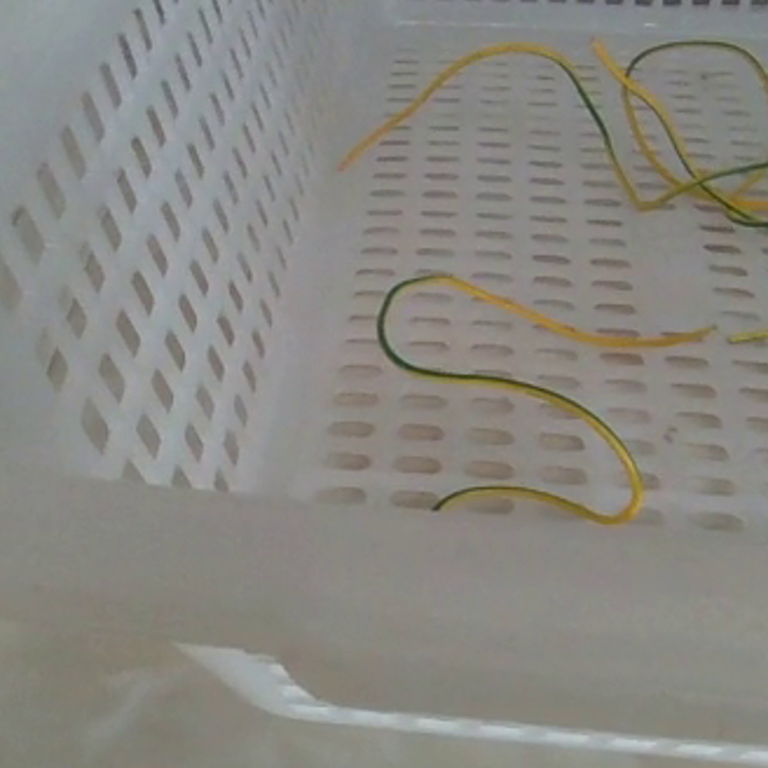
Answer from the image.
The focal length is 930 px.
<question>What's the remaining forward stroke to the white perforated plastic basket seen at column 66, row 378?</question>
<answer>4.7 centimetres</answer>
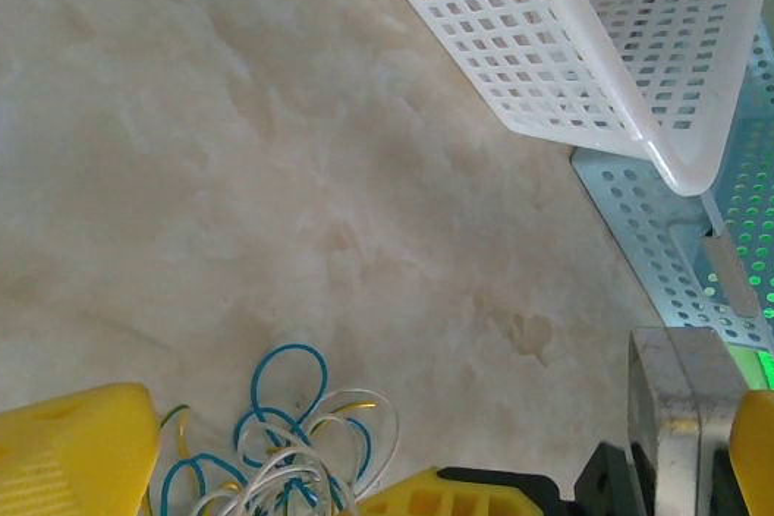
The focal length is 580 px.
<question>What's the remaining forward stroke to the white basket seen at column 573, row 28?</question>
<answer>13.0 centimetres</answer>
